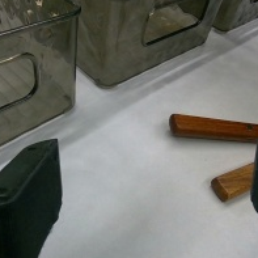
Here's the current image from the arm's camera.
Seen from the camera, the surface at (161, 253) lies at a depth of 15.3cm.
In terms of distance to the camera, between the wooden-handled knife at (227, 129) and the surface at (220, 30) the larger belongs to the surface at (220, 30).
The camera is separated from the surface at (224, 161) by 20.4cm.
Relative to the camera, the surface at (101, 241) sits at a depth of 15.3cm.
The picture puts the surface at (159, 194) at a depth of 17.8cm.
